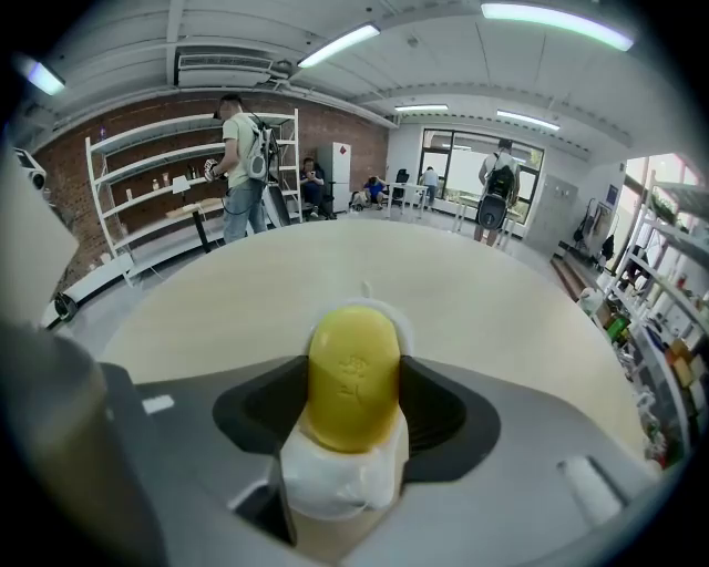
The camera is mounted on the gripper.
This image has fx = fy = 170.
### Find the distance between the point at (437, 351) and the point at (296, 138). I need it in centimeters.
Somewhere around 326.7 centimeters.

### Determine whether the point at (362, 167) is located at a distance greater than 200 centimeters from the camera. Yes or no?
yes

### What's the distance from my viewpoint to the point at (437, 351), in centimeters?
It's about 18.8 centimeters away.

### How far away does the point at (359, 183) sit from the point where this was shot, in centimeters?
It's about 460.3 centimeters away.

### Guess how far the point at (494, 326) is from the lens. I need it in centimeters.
About 21.8 centimeters.

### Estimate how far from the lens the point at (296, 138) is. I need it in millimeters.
Roughly 2218 millimeters.

